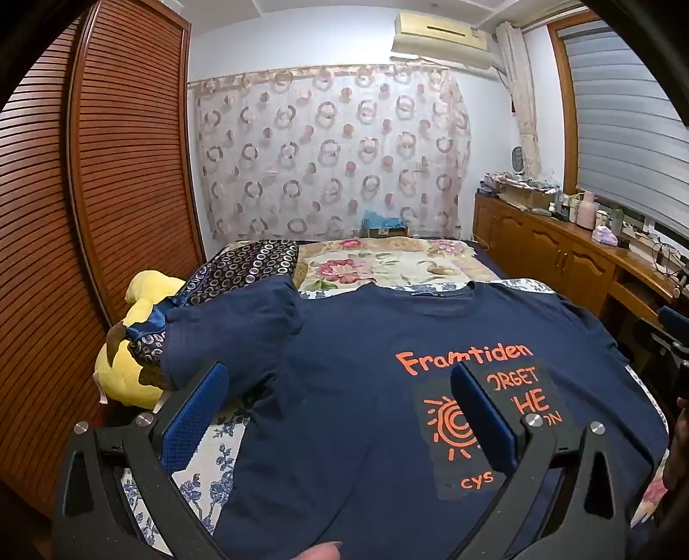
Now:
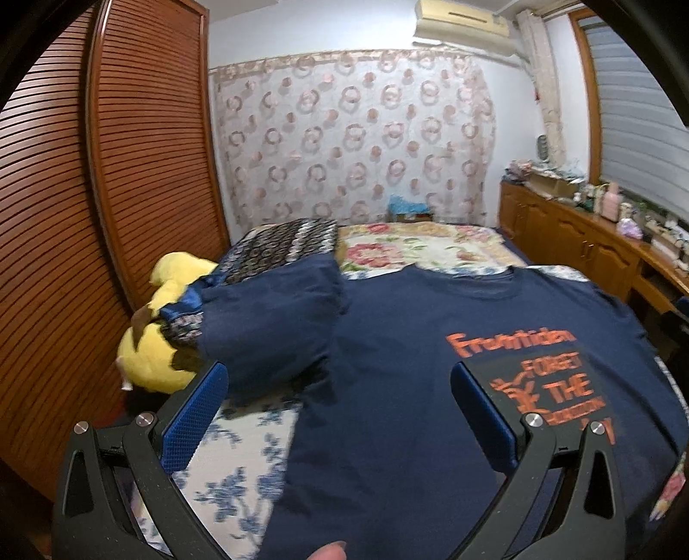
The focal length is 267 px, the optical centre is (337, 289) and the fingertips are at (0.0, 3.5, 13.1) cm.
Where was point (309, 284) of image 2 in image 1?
[263, 305]
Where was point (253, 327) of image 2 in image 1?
[211, 346]
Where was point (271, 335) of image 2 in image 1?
[224, 355]
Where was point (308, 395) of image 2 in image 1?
[255, 410]
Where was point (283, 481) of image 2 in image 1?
[231, 488]
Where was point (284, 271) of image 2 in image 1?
[242, 293]
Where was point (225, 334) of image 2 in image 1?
[186, 353]
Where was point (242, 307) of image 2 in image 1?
[202, 328]
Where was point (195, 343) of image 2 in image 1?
[158, 360]
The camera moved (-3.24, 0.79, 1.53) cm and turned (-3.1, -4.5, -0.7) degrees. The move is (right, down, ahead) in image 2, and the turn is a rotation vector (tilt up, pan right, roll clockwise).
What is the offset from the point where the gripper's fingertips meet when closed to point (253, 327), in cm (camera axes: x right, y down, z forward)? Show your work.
Same point in image 1: (211, 346)
Lens distortion: too large to triangulate
Depth by eye ~ 24.5 cm
Right of the camera ~ -8.0 cm
Down from the camera ~ 3.6 cm
From the fingertips = (right, down, depth) - fingertips = (-8.0, 3.6, 24.5) - (0.0, 3.5, 13.1) = (-8.0, 0.1, 11.4) cm
Between the fingers? no
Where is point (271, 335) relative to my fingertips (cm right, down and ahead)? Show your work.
Same point in image 1: (224, 355)
Lens distortion: too large to triangulate
Depth by eye ~ 23.5 cm
Right of the camera ~ -6.0 cm
Down from the camera ~ 4.2 cm
From the fingertips = (right, down, depth) - fingertips = (-6.0, 4.2, 23.5) - (0.0, 3.5, 13.1) = (-6.0, 0.7, 10.4) cm
Between the fingers? no
